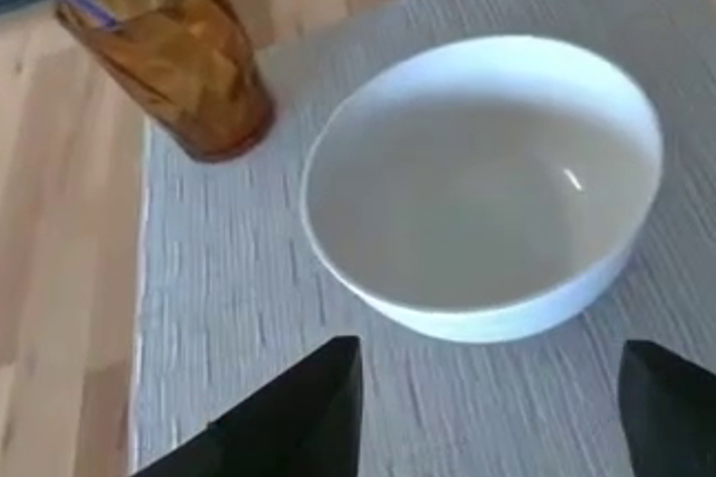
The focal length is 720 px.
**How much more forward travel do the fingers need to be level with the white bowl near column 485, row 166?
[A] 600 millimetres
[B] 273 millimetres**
B

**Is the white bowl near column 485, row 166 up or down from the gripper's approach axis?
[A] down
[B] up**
A

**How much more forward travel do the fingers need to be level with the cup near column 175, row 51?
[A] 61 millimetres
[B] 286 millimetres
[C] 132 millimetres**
B

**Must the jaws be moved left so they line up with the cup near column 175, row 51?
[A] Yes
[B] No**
A

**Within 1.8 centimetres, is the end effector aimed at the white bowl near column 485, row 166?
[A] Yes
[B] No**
B

